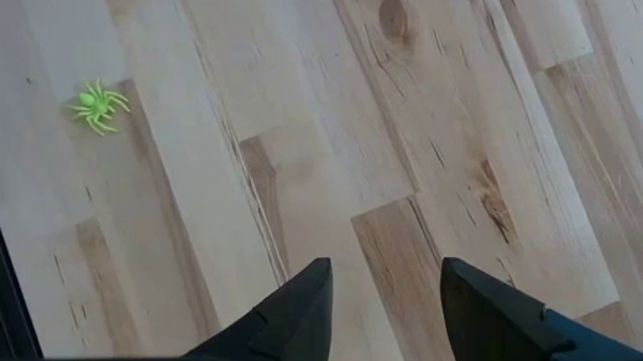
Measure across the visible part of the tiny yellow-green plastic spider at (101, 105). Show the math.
True size: about 2.2 cm
Edges: (89, 125), (110, 92)
Size in the image = sqrt((110 - 89)^2 + (125 - 92)^2) = 39 px
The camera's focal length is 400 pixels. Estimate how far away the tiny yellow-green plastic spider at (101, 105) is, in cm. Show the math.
Distance from the camera = focal length * true size / size in the image = 400 * 2.2 / 39 = 22.6 cm
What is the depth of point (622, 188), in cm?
23.9
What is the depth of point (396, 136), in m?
0.234
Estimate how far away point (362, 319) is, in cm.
22.7
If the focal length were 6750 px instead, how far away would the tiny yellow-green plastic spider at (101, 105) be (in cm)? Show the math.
Distance from the camera = focal length * true size / size in the image = 6750 * 2.2 / 39 = 380.8 cm
